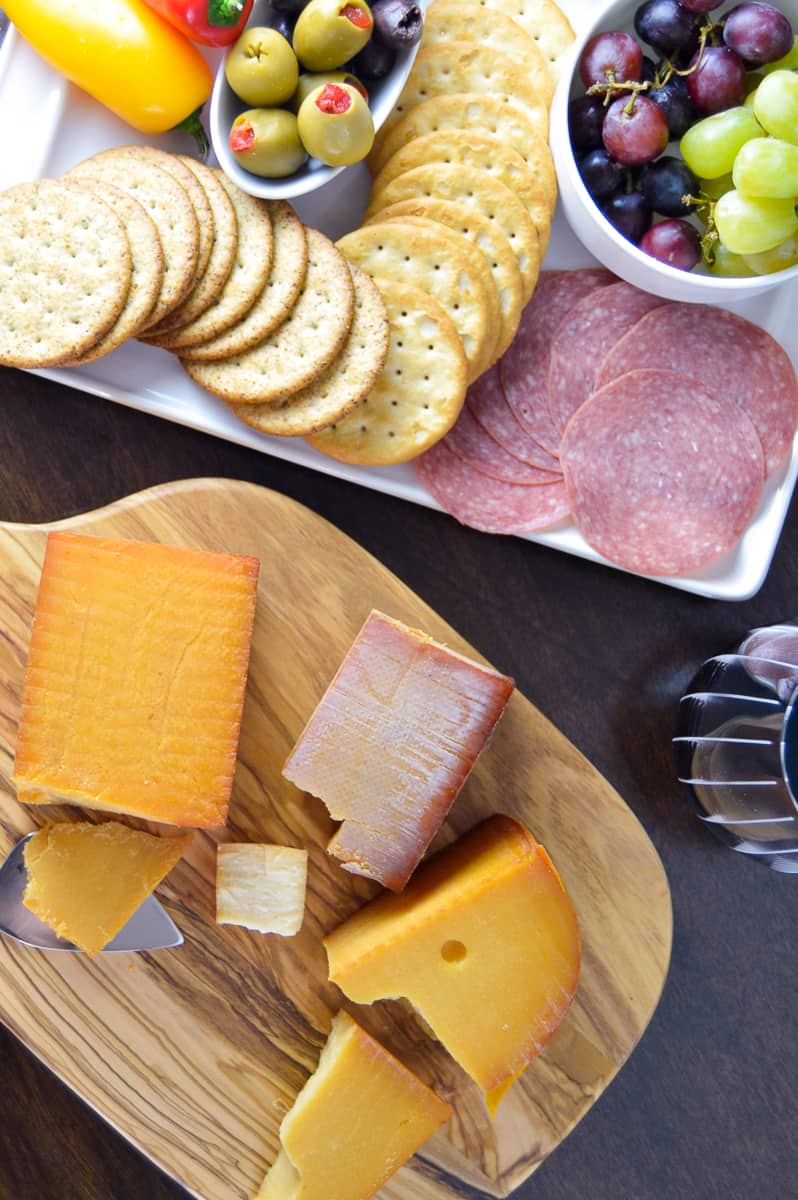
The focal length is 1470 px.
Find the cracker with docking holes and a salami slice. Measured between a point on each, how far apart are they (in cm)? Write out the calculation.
Cracker with docking holes: at (403, 388), depth: about 47.7 cm
Salami slice: at (661, 473), depth: about 49.3 cm
Offset in the image plane: about 9.0 cm
Depth offset = 49.3 - 47.7 = 1.6 cm
Distance = sqrt(offset in the image plane^2 + depth offset^2) = sqrt(9.0^2 + 1.6^2) = 9.1 cm
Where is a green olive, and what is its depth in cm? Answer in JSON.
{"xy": [336, 125], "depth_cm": 43.6}
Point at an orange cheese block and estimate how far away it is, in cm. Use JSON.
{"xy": [470, 950], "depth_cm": 46.7}
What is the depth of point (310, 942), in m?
0.489
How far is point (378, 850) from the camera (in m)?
0.470
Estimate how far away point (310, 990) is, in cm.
49.0
